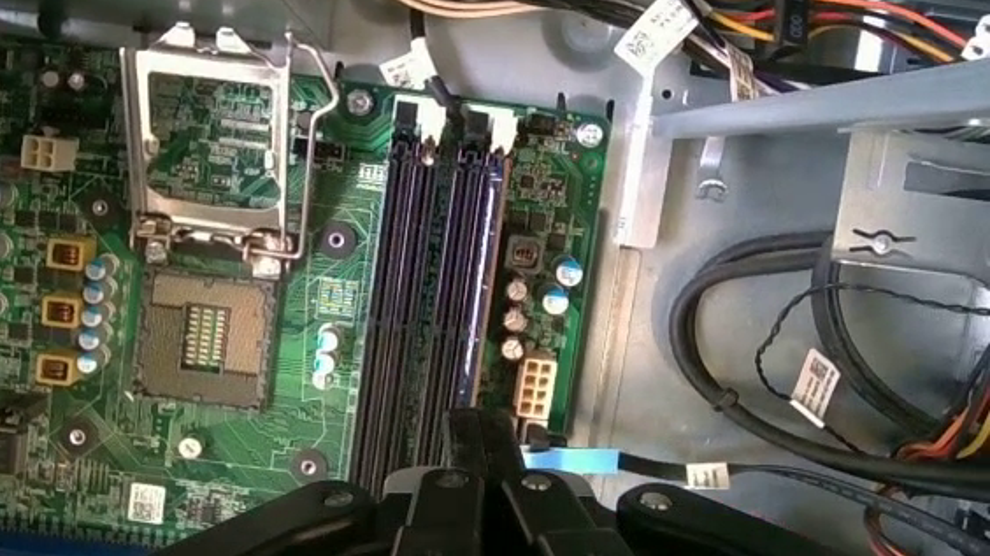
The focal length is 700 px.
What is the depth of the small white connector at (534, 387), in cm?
22.0
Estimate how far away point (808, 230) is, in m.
0.234
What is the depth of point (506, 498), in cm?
11.1
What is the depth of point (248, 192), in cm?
21.7
